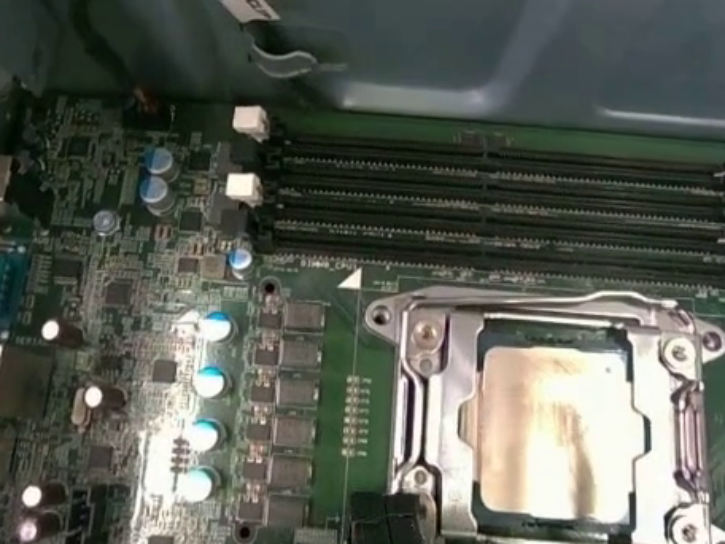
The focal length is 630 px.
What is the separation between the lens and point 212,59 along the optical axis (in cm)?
17.4

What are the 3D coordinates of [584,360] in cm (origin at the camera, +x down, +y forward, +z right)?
(2.4, 16.9, 5.9)

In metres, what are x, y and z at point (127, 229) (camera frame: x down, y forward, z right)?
(-0.012, 0.182, -0.068)

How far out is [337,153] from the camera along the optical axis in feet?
0.610

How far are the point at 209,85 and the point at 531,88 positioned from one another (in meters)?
0.093

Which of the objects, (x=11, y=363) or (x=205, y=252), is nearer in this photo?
(x=11, y=363)

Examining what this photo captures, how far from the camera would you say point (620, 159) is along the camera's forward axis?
19.1 centimetres

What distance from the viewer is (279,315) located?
0.176m

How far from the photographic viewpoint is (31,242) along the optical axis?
179 millimetres

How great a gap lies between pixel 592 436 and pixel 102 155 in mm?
160

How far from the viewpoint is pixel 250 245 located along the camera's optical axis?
0.576ft

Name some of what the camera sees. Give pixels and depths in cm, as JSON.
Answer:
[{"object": "chip", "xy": [554, 428], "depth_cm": 16.5}, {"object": "closed cover", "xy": [438, 415], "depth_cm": 16.7}]

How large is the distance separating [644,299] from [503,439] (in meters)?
0.057

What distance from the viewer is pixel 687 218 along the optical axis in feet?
0.611

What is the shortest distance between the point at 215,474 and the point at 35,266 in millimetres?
79

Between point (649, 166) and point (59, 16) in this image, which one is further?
point (649, 166)

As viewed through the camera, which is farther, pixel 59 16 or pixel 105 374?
pixel 105 374

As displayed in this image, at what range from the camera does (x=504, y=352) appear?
170mm
